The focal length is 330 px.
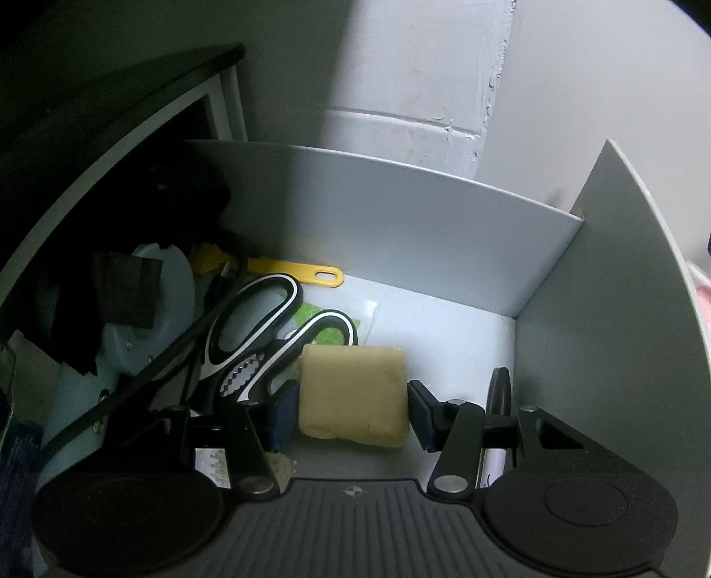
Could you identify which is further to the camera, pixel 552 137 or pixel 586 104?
pixel 552 137

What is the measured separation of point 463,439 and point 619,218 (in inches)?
4.57

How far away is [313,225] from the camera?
0.642 feet

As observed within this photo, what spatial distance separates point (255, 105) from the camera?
0.165 metres

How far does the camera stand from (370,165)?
152 millimetres

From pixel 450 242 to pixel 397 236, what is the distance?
3.1 centimetres

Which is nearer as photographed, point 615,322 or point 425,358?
point 615,322

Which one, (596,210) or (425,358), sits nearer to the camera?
(596,210)

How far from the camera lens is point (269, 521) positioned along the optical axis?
1.98 inches

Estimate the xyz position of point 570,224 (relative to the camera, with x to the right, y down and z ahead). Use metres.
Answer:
(0.112, -0.043, 0.139)

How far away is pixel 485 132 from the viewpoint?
0.474ft

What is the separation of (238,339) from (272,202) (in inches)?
3.33

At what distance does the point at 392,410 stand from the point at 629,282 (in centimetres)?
11.0

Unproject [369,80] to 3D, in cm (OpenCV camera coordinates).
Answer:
(0.8, -11.6, 13.9)

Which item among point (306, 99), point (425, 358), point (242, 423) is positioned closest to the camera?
point (242, 423)

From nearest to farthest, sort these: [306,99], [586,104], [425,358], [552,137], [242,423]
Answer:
1. [242,423]
2. [586,104]
3. [552,137]
4. [306,99]
5. [425,358]

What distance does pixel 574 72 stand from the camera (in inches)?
3.85

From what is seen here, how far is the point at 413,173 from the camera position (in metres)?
0.149

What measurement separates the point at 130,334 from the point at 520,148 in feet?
0.734

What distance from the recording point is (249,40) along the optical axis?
0.422 ft

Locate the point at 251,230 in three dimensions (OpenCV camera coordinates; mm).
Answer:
(-68, -52, 211)

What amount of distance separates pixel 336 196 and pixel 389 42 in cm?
8.9

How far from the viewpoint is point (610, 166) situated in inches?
4.29
